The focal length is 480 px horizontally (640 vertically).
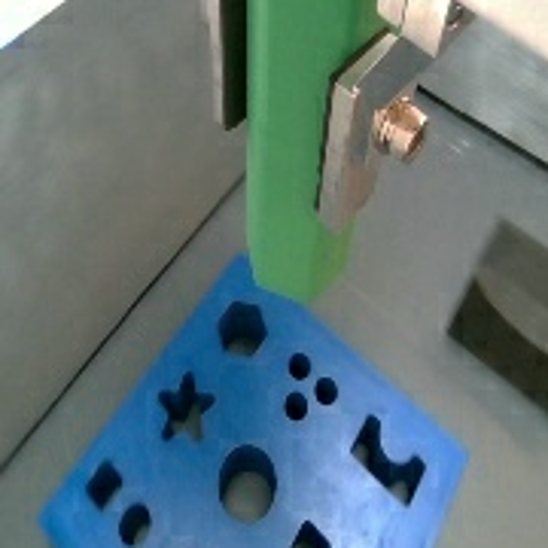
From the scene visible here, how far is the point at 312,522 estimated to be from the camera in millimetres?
345

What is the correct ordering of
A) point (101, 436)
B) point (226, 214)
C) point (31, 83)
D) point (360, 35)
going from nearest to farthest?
point (360, 35) < point (101, 436) < point (31, 83) < point (226, 214)

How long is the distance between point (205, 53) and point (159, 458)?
318mm

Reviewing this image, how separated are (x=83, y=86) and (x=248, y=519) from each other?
32.0 centimetres

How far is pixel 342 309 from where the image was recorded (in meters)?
0.478

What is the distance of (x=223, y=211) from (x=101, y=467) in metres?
0.244

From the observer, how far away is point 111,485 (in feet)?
1.221

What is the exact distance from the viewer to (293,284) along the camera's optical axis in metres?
0.184

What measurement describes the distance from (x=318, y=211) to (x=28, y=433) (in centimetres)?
36.2

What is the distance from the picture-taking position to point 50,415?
1.383 feet

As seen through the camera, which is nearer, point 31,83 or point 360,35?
point 360,35

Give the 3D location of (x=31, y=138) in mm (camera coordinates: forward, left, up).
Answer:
(402, 210, 88)

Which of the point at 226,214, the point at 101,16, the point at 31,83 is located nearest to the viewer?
the point at 31,83

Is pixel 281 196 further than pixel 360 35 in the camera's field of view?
Yes

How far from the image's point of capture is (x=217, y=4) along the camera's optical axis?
13.1 cm

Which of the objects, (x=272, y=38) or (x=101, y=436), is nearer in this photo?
(x=272, y=38)

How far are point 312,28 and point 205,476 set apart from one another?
0.292 metres

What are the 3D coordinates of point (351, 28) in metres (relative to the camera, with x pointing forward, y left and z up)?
(0.116, -0.019, 0.045)

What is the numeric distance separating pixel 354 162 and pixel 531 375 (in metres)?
0.369

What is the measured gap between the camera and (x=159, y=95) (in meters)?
0.474

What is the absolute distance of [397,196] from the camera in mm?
544

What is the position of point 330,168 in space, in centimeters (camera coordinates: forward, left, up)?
(13.6, -1.6, 2.3)

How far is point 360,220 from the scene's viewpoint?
52.6cm
